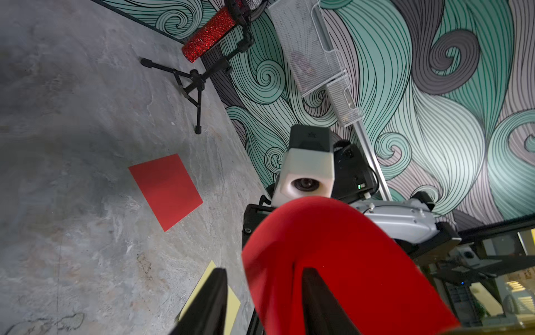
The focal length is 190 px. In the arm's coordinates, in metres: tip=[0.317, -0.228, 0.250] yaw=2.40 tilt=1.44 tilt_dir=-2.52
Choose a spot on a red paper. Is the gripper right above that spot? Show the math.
Red paper: at (162, 178)
Spot straight below the gripper: below the image
Error right in the image ≈ 0.018 m
Error up in the image ≈ 0.229 m
Image right, in the arm's axes = (cos(yaw), sin(yaw)) = (cos(2.40), sin(2.40)) = (-0.737, 0.675)
Image up, in the arm's axes = (-sin(yaw), cos(yaw)) = (-0.675, -0.737)
Move = error right * image right + error up * image up = 0.018 * (-0.737, 0.675) + 0.229 * (-0.675, -0.737) = (-0.168, -0.157) m
Target = tip + move = (0.317, -0.228) + (-0.168, -0.157) = (0.149, -0.385) m
Length of the move = sqrt((-0.168)^2 + (-0.157)^2) = 0.230 m
Lined up (within 0.02 m)? 0.230 >= 0.02, so no
